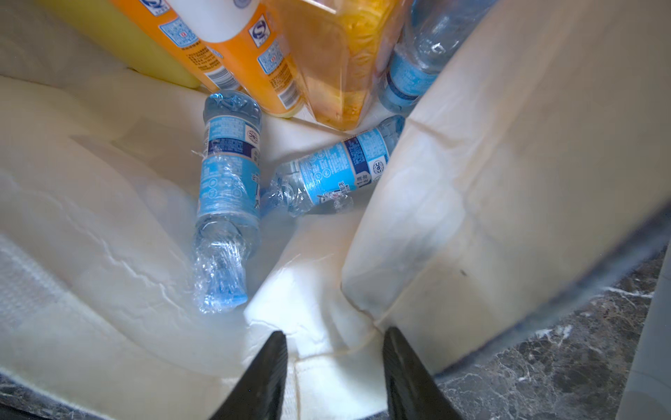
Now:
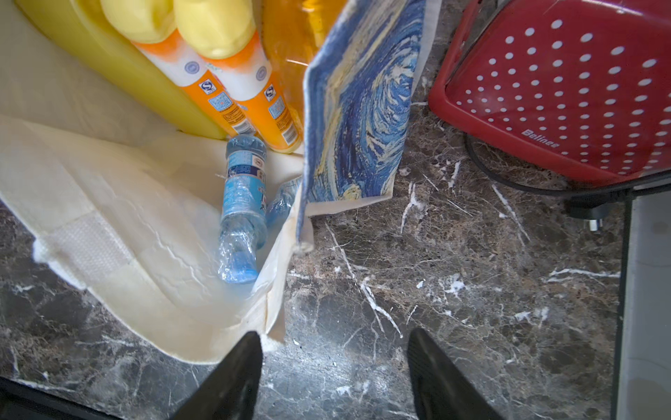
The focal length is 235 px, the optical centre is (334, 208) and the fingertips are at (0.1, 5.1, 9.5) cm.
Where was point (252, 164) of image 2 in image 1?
[245, 139]
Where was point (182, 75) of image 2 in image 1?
out of view
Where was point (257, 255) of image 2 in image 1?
[247, 269]
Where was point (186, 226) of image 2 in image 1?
[150, 226]
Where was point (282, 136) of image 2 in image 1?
[278, 98]
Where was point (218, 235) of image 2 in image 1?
[194, 242]
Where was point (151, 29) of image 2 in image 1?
out of view
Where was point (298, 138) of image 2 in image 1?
[300, 100]
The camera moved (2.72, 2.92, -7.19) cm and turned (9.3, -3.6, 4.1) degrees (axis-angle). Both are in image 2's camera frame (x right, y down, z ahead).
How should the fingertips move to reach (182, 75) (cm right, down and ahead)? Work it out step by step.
Match in image 1: out of view, so can't triangulate
Estimated depth ≈ 19.8 cm
Right of the camera ≈ -12.8 cm
Down from the camera ≈ -10.5 cm
Offset = (right, down, depth) - fingertips = (-12.8, -10.5, 19.8) - (0.1, 5.1, 9.5) = (-12.9, -15.6, 10.3) cm
Between the fingers? no
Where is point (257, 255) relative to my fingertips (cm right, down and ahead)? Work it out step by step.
Match in image 1: (247, 269)
Lens distortion: small
Corrected for the turn = (247, 269) rotated by (-9.3, 3.6, -4.1) degrees = (265, 316)
Parallax in y = 316 - 255 = 61 px
Pixels from centre = 316 - 208 = 108 px
Depth = (focal length * move down - pixels from centre * move ahead) / parallax = (235 * 2.92 - 108 * (-7.19)) / 61 = (686.2 - (-776.52)) / 61 = 1462.72 / 61 = 24.0 cm
Right of the camera ≈ -7.9 cm
Down from the camera ≈ 4.4 cm
Offset = (right, down, depth) - fingertips = (-7.9, 4.4, 24.0) - (0.1, 5.1, 9.5) = (-8.0, -0.7, 14.5) cm
Between the fingers? no
